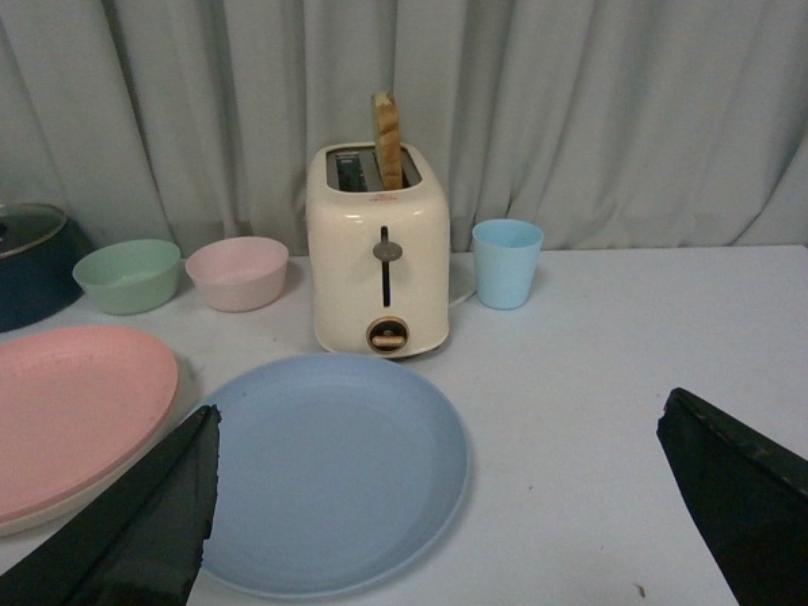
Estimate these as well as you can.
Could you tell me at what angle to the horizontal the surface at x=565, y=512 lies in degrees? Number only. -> 0
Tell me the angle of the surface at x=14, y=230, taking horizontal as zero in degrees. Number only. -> 4
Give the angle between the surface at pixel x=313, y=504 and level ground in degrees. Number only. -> 0
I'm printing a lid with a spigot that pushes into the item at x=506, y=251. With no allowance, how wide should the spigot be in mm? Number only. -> 80
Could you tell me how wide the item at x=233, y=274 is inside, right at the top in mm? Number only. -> 108
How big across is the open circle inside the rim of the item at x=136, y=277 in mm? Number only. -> 110
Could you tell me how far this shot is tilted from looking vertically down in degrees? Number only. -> 58
